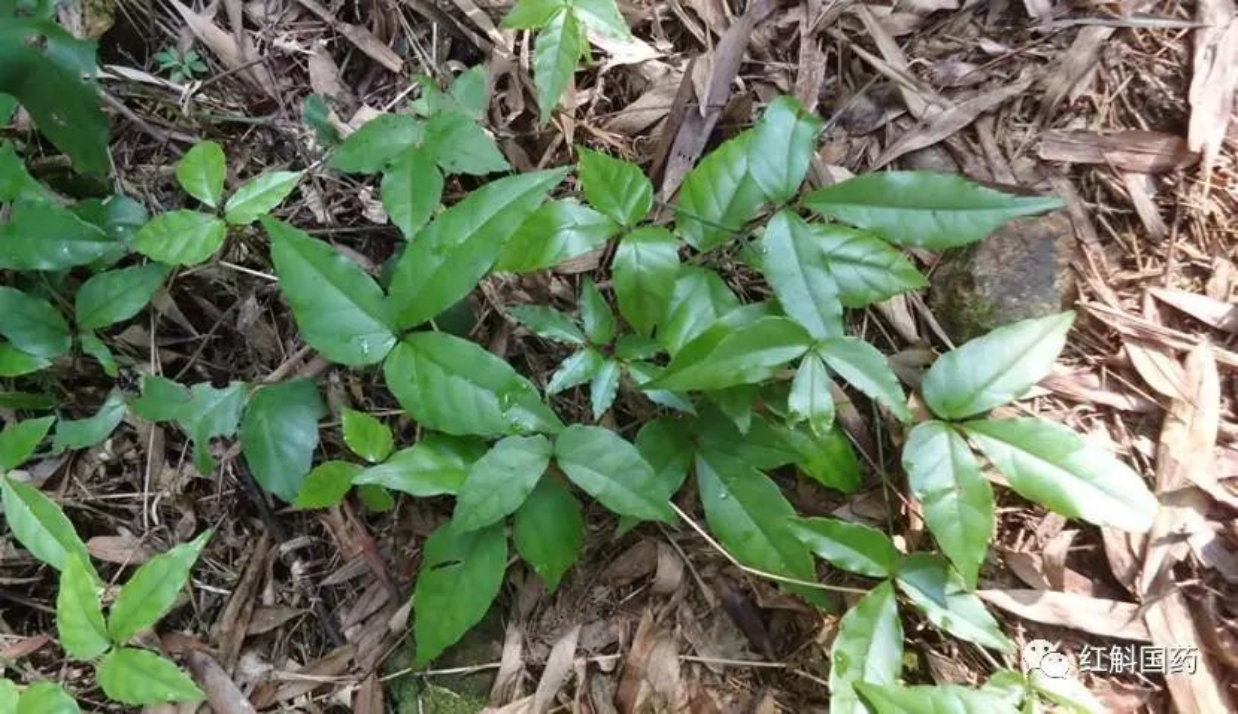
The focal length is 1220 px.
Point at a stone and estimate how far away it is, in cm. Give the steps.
Position in the image: (1006, 276)
Edges: (934, 315), (1074, 240)
Size in pixels = √((1074 - 934)² + (315 - 240)²) = 159 px
Physical size ≈ 6.2 cm
Distance = focal length · physical size / size in pixels = 1220 · 6.2 / 159 = 47.6 cm
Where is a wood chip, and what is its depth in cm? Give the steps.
Position in the image: (1073, 611)
Edges: (976, 594), (1146, 628)
Size in pixels = √((1146 - 976)² + (628 - 594)²) = 173 px
Physical size ≈ 6.5 cm
Distance = focal length · physical size / size in pixels = 1220 · 6.5 / 173 = 45.8 cm
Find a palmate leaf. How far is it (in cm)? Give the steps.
Position in the image: (924, 207)
Edges: (804, 201), (1058, 207)
Size in pixels = √((1058 - 804)² + (207 - 201)²) = 254 px
Physical size ≈ 9.0 cm
Distance = focal length · physical size / size in pixels = 1220 · 9.0 / 254 = 43.2 cm
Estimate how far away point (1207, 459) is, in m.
0.457
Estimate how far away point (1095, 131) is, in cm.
48.9
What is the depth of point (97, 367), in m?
0.520
